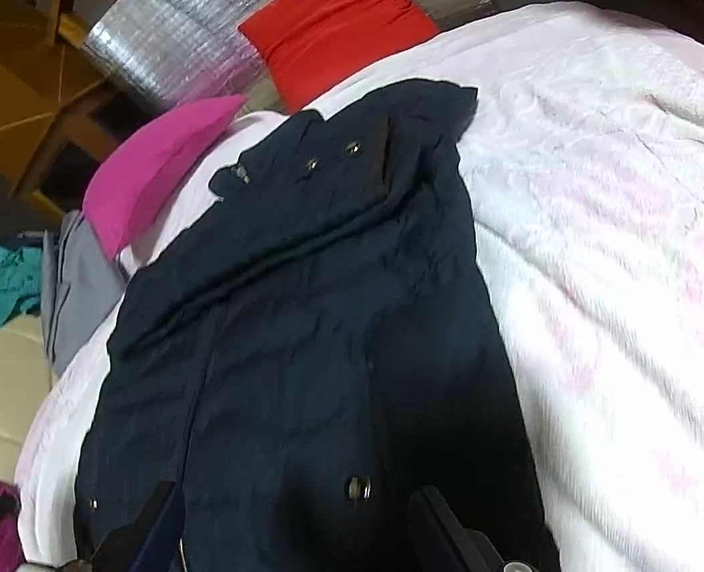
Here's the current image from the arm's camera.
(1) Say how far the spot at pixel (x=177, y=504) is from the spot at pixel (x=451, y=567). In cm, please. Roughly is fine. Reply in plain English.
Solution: Just about 7 cm.
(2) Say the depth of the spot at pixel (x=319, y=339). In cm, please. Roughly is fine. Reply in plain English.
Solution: Close to 25 cm.
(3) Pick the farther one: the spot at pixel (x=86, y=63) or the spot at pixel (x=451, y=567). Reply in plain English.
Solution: I think the spot at pixel (x=86, y=63).
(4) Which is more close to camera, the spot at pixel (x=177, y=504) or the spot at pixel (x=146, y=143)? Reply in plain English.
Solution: That would be the spot at pixel (x=177, y=504).
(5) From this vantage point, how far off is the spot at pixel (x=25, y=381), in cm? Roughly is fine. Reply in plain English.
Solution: It's about 71 cm away.
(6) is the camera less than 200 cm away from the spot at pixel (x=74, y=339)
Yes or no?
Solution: yes
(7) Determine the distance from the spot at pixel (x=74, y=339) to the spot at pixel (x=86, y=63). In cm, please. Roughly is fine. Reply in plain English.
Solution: Around 97 cm.
